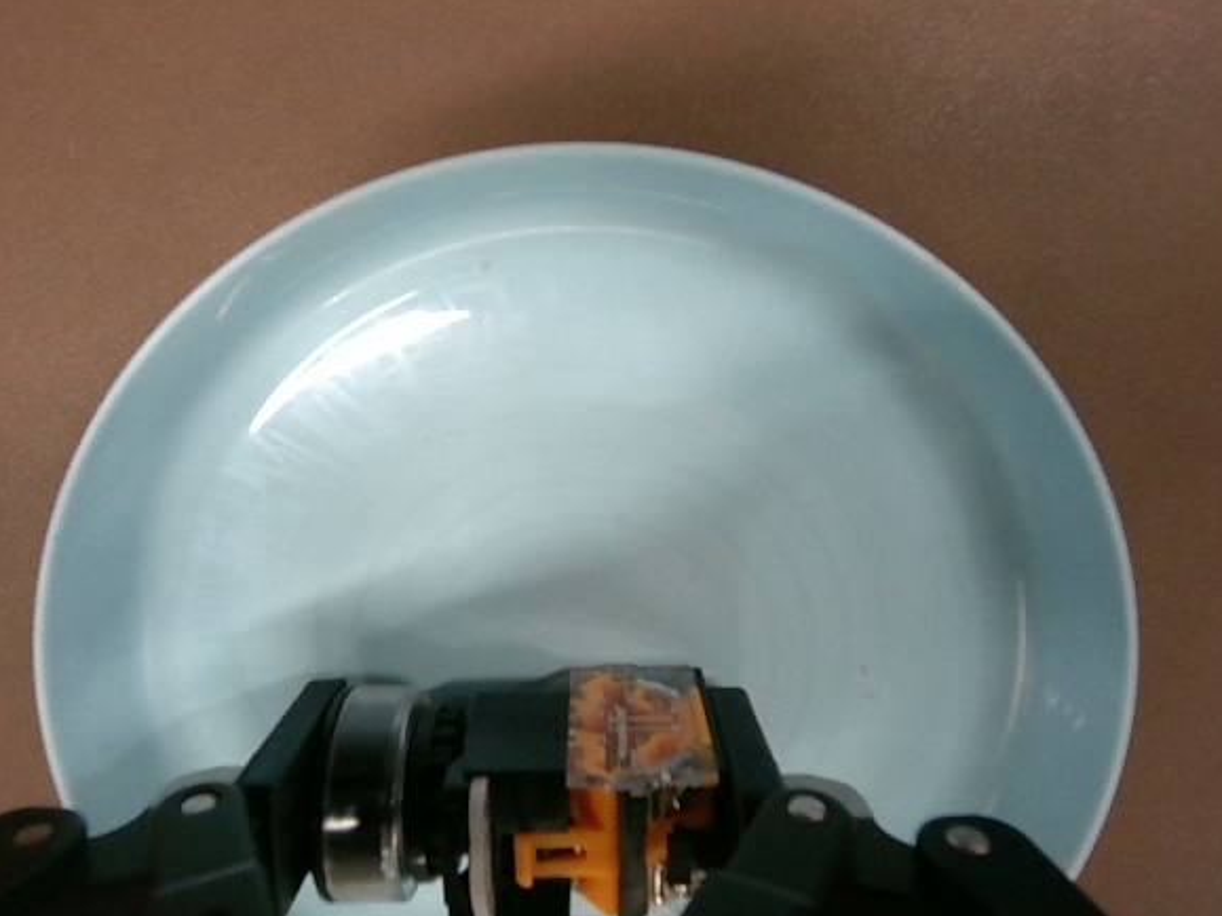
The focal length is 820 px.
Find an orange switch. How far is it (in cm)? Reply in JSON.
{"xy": [623, 769], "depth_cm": 12.4}
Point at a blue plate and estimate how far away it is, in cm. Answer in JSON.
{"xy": [528, 302], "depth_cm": 13.4}
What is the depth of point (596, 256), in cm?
13.1
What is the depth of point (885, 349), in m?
0.132
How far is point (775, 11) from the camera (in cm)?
13.2
